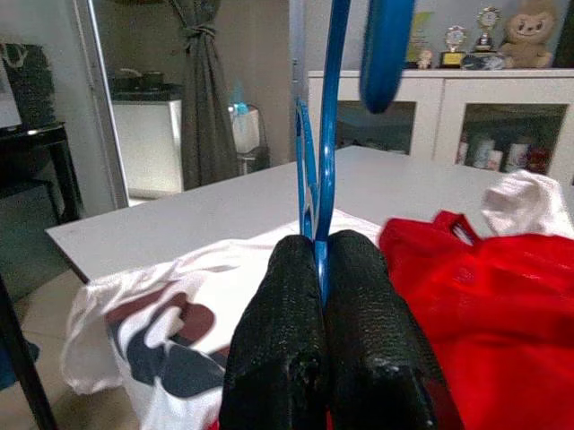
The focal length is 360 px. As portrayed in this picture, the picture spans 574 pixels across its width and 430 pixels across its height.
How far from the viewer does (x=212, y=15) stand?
1.340 metres

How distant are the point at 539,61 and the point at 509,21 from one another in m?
0.157

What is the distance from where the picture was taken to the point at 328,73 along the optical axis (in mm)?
81

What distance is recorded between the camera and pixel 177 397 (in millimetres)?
216

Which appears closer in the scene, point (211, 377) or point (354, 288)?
point (354, 288)

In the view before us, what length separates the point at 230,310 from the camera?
0.306 metres

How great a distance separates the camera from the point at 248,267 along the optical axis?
0.363 metres

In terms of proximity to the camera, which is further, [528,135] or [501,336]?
[528,135]

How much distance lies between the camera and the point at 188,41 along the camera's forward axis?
136.8 cm

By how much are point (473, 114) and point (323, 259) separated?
1.105m

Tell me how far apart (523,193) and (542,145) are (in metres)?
0.862

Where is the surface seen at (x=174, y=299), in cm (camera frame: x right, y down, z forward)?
(-9.6, 7.6, 31.2)

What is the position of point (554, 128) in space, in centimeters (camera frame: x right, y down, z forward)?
(73.0, -22.4, 98.4)

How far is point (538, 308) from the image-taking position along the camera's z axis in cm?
15.9

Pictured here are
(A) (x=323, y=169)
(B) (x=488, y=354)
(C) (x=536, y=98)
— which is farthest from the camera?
(C) (x=536, y=98)

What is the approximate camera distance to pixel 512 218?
0.344 m

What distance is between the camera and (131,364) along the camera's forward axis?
9.70 inches

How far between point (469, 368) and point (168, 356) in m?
0.190

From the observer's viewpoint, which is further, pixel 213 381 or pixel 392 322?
pixel 213 381

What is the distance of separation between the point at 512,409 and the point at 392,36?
0.492ft

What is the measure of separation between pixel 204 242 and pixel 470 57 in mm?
964

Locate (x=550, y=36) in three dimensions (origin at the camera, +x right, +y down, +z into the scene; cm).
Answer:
(83.0, -55.0, 114.1)

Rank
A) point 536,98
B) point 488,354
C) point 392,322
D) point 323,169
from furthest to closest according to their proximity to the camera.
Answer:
1. point 536,98
2. point 488,354
3. point 323,169
4. point 392,322
